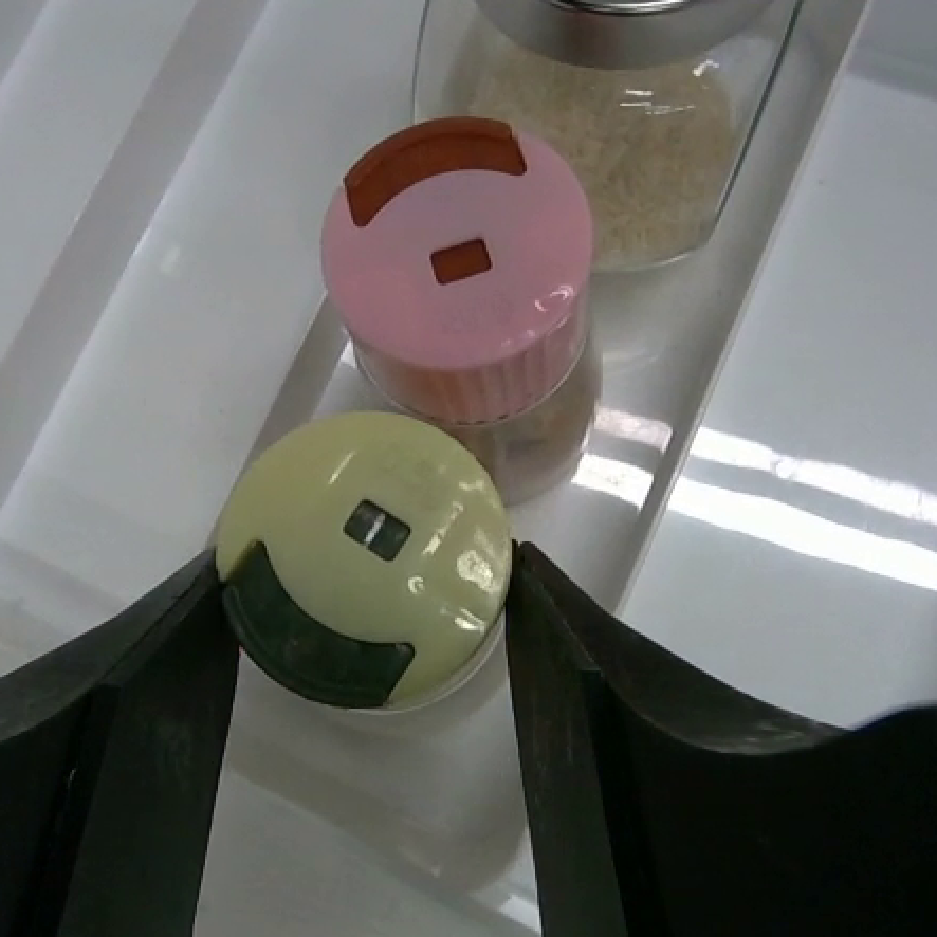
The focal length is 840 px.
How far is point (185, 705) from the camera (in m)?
0.110
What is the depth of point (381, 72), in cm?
27.1
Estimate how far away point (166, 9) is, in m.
0.287
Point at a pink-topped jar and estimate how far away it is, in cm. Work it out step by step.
Pixel: (457, 227)
Opposite edges: (342, 317), (587, 303)
Size in pixels = √((587 - 342)² + (317 - 303)²) = 245 px
Physical size ≈ 4.1 cm
Depth = focal length × physical size / size in pixels = 840 × 4.1 / 245 = 14.1 cm
